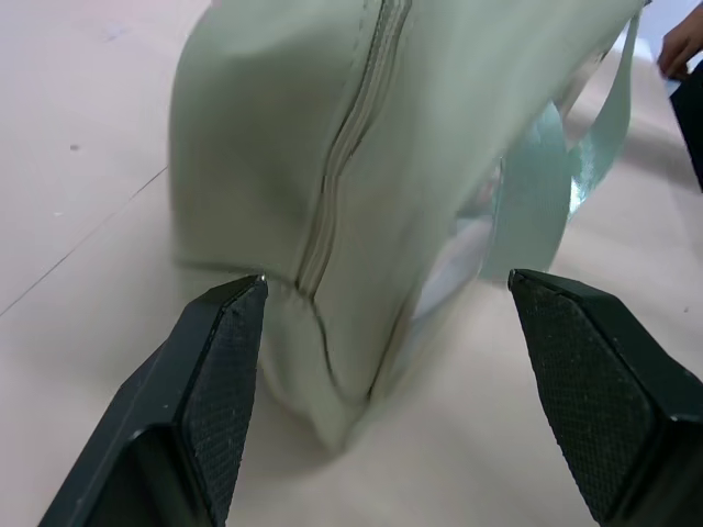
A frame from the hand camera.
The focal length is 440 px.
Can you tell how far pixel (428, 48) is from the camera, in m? 0.090
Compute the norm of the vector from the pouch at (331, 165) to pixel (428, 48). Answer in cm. 3.3
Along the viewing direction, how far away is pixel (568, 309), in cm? 7.8
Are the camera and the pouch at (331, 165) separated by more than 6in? Nope.
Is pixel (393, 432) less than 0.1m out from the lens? Nope.
